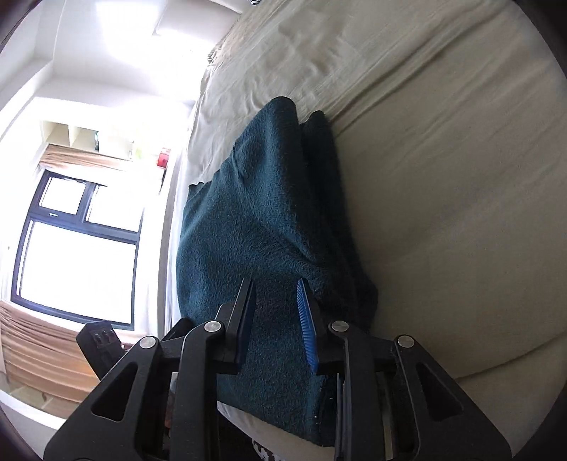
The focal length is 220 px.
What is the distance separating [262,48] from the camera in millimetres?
425

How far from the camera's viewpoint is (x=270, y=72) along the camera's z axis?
0.338 m

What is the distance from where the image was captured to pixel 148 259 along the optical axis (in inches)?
79.77

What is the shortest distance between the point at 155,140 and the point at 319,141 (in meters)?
2.414

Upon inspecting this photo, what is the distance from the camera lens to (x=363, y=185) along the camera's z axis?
14.9 centimetres

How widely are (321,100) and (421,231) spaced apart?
170mm

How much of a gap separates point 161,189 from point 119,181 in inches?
21.70

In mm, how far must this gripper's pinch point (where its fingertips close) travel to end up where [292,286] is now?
25

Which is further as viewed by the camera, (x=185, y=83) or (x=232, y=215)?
(x=185, y=83)

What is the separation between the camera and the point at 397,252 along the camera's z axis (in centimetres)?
12.0

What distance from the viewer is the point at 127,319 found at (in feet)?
5.685

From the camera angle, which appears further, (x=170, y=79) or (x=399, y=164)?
(x=170, y=79)

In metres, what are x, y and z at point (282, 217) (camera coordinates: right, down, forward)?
(0.003, -0.007, 0.154)

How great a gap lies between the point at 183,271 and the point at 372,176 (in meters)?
0.264

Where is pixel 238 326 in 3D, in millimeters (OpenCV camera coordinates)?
(-17, 40, 84)

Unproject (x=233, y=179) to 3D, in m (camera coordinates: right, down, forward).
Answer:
(-0.053, -0.056, 0.249)

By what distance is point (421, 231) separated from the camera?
0.360ft

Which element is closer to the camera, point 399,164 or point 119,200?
point 399,164

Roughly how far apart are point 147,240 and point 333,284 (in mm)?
2465

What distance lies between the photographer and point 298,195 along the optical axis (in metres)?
0.152

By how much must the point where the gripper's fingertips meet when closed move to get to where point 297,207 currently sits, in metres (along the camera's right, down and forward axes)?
(0.012, -0.050, 0.019)

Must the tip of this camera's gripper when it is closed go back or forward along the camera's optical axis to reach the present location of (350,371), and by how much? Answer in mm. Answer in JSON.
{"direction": "back", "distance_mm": 71}

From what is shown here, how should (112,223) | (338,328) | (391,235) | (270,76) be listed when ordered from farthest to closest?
(112,223) → (270,76) → (391,235) → (338,328)

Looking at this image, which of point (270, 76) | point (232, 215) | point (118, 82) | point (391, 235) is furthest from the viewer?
point (118, 82)

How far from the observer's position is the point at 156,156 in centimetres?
225.2

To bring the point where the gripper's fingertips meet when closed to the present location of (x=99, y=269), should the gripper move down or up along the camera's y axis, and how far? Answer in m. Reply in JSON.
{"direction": "down", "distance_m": 0.394}

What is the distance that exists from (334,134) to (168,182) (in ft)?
6.278
